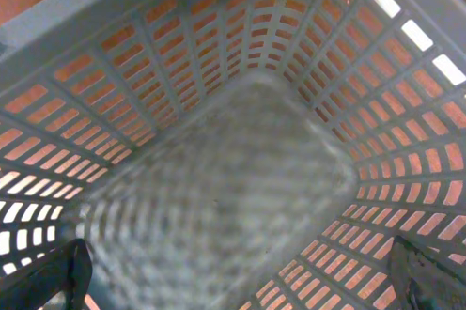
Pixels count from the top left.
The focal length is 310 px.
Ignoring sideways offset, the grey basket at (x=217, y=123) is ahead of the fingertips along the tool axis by 319 millimeters.
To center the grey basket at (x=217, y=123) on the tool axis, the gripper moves 35 millimeters left and 84 millimeters down.
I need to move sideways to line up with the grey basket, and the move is 35 millimeters left.
